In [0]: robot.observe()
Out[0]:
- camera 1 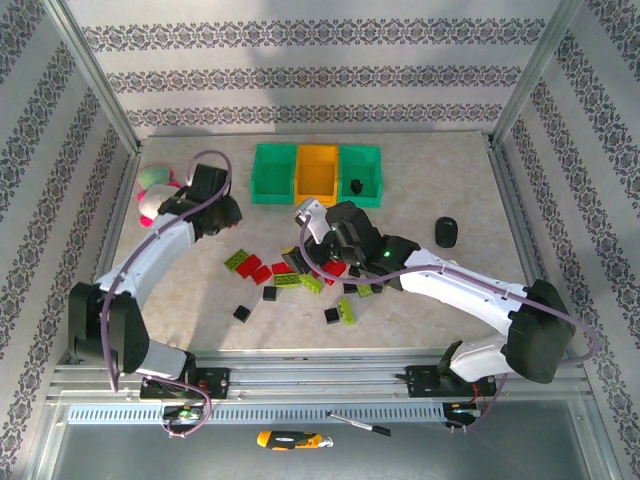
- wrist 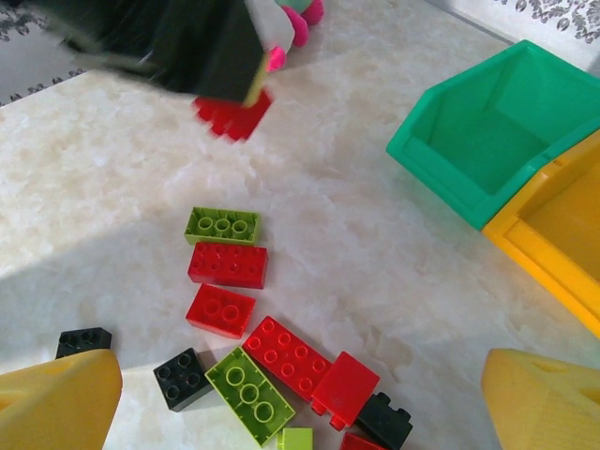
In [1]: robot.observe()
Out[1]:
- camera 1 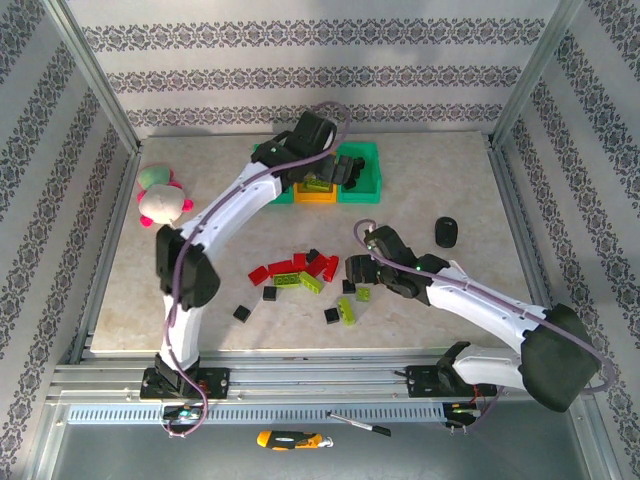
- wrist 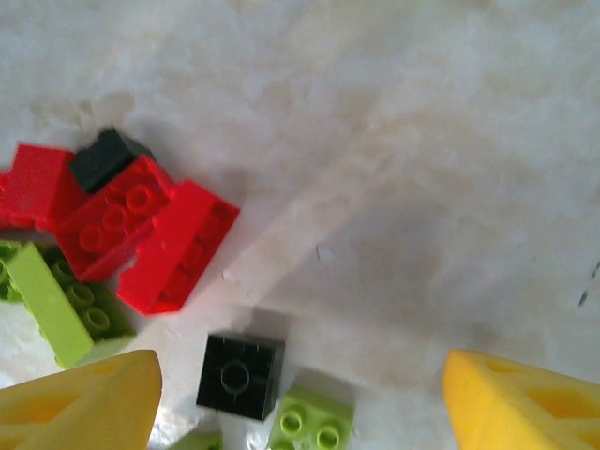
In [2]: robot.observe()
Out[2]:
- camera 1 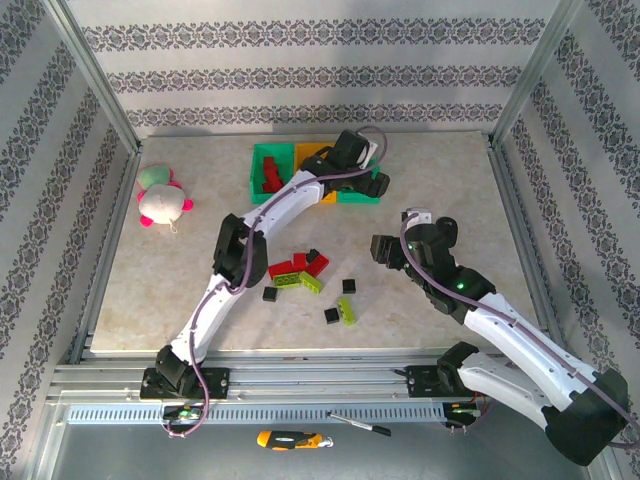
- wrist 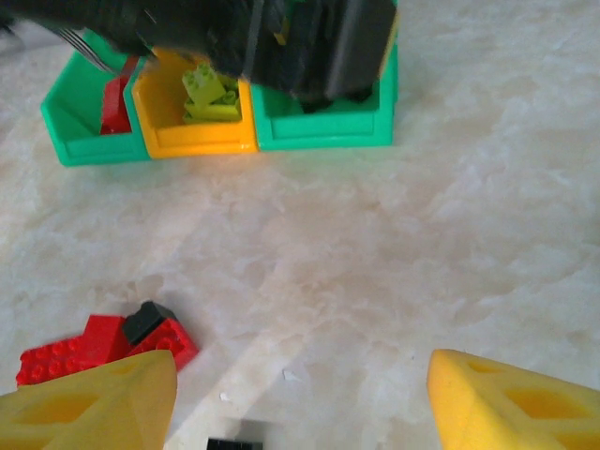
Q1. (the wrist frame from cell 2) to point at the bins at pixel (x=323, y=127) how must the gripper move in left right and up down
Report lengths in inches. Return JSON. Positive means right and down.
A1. {"right_in": 0.8, "down_in": -0.5}

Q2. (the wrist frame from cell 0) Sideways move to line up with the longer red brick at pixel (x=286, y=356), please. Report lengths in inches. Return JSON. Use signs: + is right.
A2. {"right_in": -0.4}

